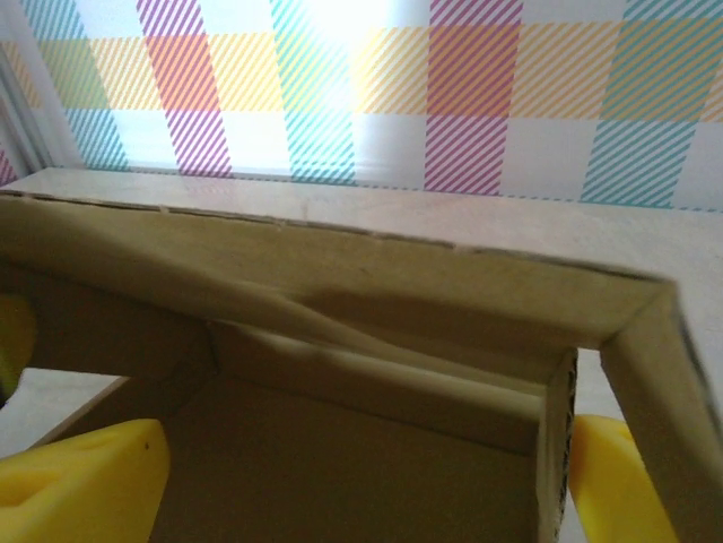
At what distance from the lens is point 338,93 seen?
0.509 metres

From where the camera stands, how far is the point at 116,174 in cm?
61.1

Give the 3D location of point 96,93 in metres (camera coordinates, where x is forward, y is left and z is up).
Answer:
(0.604, 0.357, 0.247)

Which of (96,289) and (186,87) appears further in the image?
(186,87)

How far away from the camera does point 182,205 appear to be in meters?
0.513

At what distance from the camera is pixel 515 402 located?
0.618 ft

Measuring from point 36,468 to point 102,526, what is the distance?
0.014 meters

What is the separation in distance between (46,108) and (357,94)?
47.4 centimetres

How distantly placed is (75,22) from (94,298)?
1.814 ft

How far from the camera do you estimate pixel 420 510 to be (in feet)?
0.627

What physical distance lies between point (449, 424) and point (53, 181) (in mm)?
636

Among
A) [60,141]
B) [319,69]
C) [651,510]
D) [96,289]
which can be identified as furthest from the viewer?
[60,141]

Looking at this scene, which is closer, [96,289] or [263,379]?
[96,289]

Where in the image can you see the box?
(339, 306)

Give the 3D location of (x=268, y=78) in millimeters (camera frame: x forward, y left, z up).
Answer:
(524, 104, 230)

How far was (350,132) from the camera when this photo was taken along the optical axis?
529 mm

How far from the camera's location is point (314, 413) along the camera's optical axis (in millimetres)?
237

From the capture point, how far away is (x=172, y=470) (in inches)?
8.48
